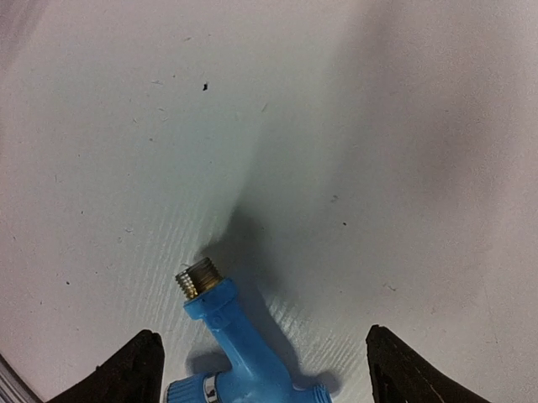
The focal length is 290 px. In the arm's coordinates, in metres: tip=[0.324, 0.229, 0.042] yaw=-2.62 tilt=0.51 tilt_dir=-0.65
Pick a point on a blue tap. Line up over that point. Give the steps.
Blue tap: at (258, 378)
Spot straight below the gripper: (286, 303)
Error right in the picture ≈ -0.010 m
Error up in the picture ≈ -0.033 m
Picture right, in the arm's axes = (cos(yaw), sin(yaw)) = (cos(-2.62), sin(-2.62)) = (-0.867, -0.498)
Picture up, in the arm's axes = (-sin(yaw), cos(yaw)) = (0.498, -0.867)
Move = error right · picture right + error up · picture up = -0.010 · (-0.867, -0.498) + (-0.033) · (0.498, -0.867) = (-0.008, 0.034) m
New position = tip + move = (0.324, 0.229) + (-0.008, 0.034) = (0.316, 0.263) m
Length of the move = √((-0.008)² + 0.034²) = 0.035 m
Lined up before moving (within 0.02 m)? 0.035 ≥ 0.02, so no
